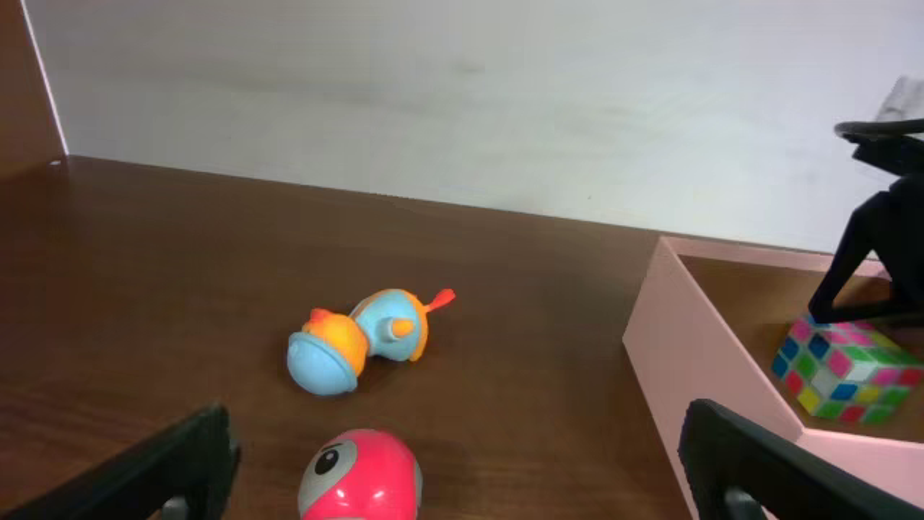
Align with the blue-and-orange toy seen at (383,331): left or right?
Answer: From the hand's current position, the blue-and-orange toy seen at (383,331) is to the left.
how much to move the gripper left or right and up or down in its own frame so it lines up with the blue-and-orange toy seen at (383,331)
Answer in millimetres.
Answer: In the gripper's own frame, pointing the fingers straight at the blue-and-orange toy seen at (383,331) calls for a shift of 55 millimetres left and 117 millimetres down.
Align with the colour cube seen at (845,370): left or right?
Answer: From the hand's current position, the colour cube seen at (845,370) is to the right.
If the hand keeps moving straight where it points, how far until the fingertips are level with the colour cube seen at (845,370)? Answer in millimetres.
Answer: The gripper's remaining advance to be level with the colour cube seen at (845,370) is 184 millimetres.
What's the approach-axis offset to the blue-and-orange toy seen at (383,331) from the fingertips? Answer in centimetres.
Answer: The forward offset of the blue-and-orange toy seen at (383,331) from the gripper's fingertips along the tool axis is 20.3 centimetres.
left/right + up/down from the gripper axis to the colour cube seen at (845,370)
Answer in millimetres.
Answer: To line the gripper up with the colour cube seen at (845,370) in its own frame, it should move 265 millimetres right and 136 millimetres down.
